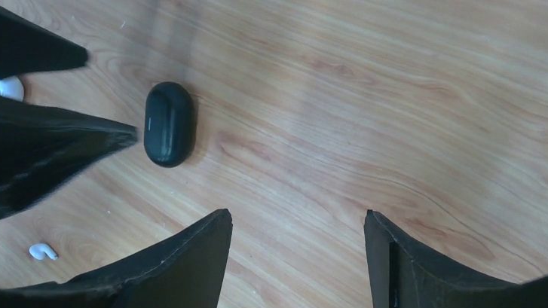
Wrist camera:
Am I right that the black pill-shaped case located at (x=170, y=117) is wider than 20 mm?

yes

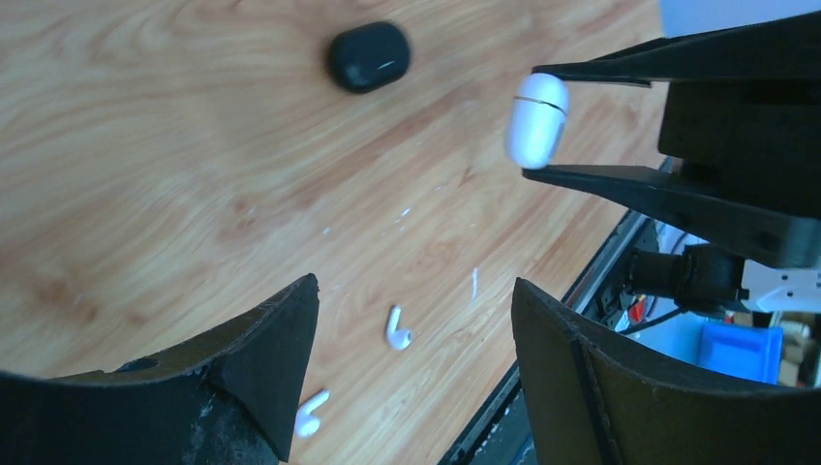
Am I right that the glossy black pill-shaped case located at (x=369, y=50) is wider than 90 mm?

no

